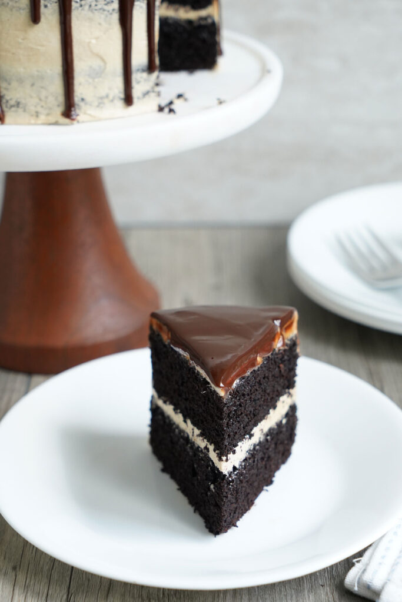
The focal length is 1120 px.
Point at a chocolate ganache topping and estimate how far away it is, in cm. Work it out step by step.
Pixel: (226, 336)
Endpoints: (154, 329), (295, 333)
Size in the image = √((295 − 154)² + (333 − 329)²) = 141 px
Real size ≈ 6.6 cm
Depth = focal length × real size / size in the image = 1120 × 6.6 / 141 = 52.4 cm
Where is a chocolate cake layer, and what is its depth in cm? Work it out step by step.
Pixel: (212, 481)
Endpoints: (162, 467), (275, 472)
Size in the image = √((275 − 162)² + (472 − 467)²) = 113 px
Real size ≈ 5.4 cm
Depth = focal length × real size / size in the image = 1120 × 5.4 / 113 = 53.5 cm
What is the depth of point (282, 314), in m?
0.541
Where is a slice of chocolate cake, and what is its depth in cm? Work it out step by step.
Pixel: (223, 403)
Endpoints: (218, 533), (227, 305)
Size in the image = √((227 − 218)² + (533 − 305)²) = 228 px
Real size ≈ 10.9 cm
Depth = focal length × real size / size in the image = 1120 × 10.9 / 228 = 53.5 cm
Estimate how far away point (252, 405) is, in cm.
52.9
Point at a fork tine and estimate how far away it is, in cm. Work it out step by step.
Pixel: (352, 254)
Endpoints: (338, 234), (365, 274)
Size in the image = √((365 − 338)² + (274 − 234)²) = 48 px
Real size ≈ 3.1 cm
Depth = focal length × real size / size in the image = 1120 × 3.1 / 48 = 72.3 cm
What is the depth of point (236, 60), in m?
0.676
